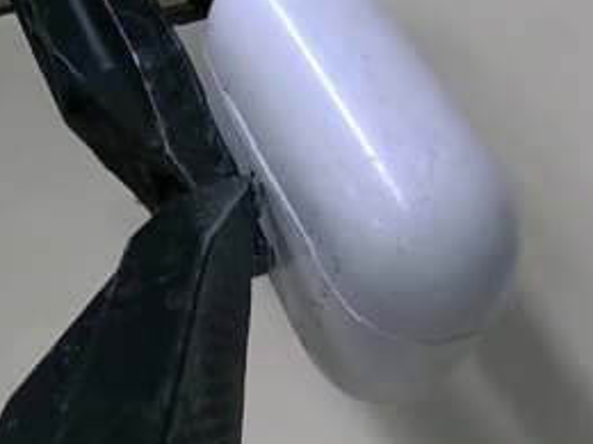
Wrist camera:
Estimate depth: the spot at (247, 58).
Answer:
around 106mm
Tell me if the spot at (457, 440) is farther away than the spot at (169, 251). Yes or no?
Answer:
yes
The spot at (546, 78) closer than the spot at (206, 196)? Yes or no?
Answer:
no
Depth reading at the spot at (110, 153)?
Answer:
around 119mm
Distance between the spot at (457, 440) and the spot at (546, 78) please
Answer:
around 113mm
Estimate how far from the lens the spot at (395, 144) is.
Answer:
around 91mm
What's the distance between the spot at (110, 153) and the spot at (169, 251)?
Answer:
around 41mm
